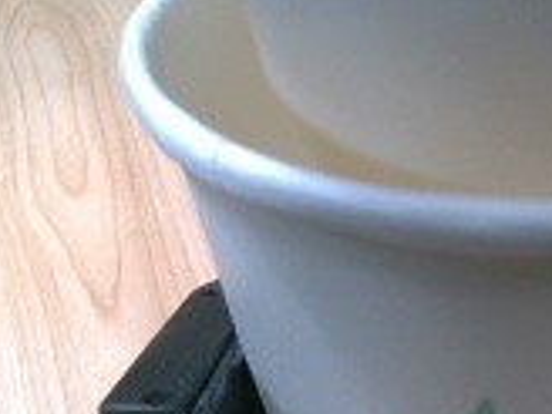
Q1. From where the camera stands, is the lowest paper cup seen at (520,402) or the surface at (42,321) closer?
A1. Closer: the lowest paper cup seen at (520,402)

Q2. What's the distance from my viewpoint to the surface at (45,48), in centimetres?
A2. 28.0 centimetres from the camera.

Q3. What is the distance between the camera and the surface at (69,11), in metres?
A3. Maybe 0.298 metres.

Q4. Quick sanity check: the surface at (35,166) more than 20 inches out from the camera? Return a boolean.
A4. False

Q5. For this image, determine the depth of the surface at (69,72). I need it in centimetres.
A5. About 26.7 centimetres.

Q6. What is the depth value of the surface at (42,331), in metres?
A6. The surface at (42,331) sits about 0.185 metres away.

